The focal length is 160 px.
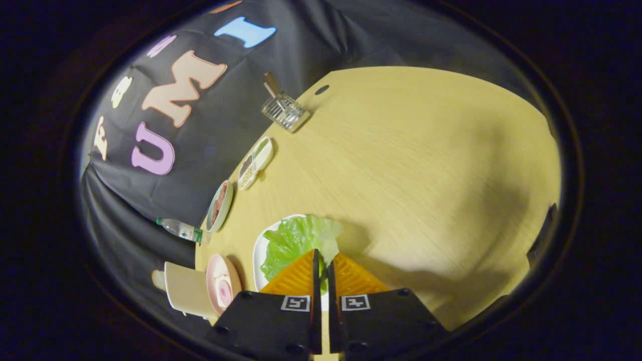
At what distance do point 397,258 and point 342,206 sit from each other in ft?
0.289

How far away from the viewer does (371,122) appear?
0.214 meters

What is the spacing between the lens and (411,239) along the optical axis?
11.5 centimetres

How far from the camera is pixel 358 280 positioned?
0.304ft

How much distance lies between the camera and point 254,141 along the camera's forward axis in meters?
0.698

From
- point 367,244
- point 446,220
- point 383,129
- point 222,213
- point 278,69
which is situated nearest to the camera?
point 446,220

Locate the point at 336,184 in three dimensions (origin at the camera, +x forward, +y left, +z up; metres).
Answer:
(0.202, -0.013, 0.004)

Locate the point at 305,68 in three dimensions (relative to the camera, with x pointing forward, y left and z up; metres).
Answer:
(0.511, 0.086, 0.565)

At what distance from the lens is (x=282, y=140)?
39.4 centimetres

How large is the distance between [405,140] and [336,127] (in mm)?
139

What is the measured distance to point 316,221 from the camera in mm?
167

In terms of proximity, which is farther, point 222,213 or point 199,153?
point 199,153

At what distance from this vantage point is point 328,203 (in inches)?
7.74

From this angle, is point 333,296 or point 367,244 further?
point 367,244

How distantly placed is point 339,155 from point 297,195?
91 mm

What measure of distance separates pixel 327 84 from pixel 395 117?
0.390m

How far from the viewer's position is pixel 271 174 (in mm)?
337

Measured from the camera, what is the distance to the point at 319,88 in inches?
18.20

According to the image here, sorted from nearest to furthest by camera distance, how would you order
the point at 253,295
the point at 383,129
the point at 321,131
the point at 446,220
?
the point at 253,295 → the point at 446,220 → the point at 383,129 → the point at 321,131

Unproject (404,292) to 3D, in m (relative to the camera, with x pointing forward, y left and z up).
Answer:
(0.064, -0.042, -0.066)

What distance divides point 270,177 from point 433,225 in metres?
0.308

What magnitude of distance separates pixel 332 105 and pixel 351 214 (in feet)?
0.937

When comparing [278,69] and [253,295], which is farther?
[278,69]
